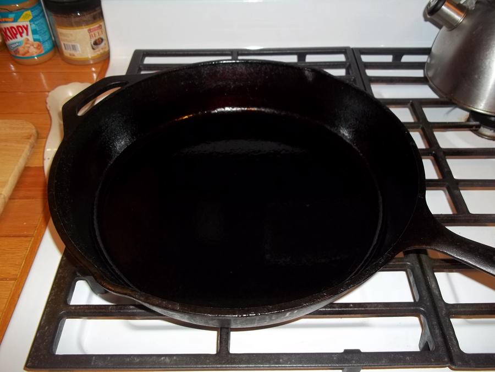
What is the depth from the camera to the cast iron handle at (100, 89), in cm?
56.5
